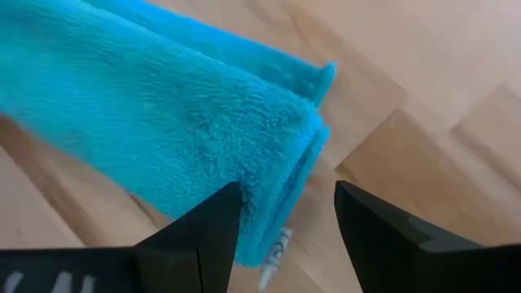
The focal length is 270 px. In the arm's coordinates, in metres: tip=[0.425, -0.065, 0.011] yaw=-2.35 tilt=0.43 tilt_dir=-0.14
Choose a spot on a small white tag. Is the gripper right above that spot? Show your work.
Small white tag: at (277, 247)
Going straight down, the gripper lands at: (290, 192)
Gap right in the image ≈ -0.007 m
Gap up in the image ≈ -0.026 m
Image right, in the arm's axes = (cos(yaw), sin(yaw)) = (cos(-2.35), sin(-2.35)) = (-0.703, -0.711)
Image up, in the arm's axes = (-sin(yaw), cos(yaw)) = (0.711, -0.703)
Move = gap right · image right + gap up · image up = -0.007 · (-0.703, -0.711) + (-0.026) · (0.711, -0.703) = (-0.014, 0.023) m
Target = tip + move = (0.425, -0.065) + (-0.014, 0.023) = (0.411, -0.042) m
Length of the move = √((-0.014)² + 0.023²) = 0.027 m
Lined up (within 0.02 m)? 0.027 ≥ 0.02, so no
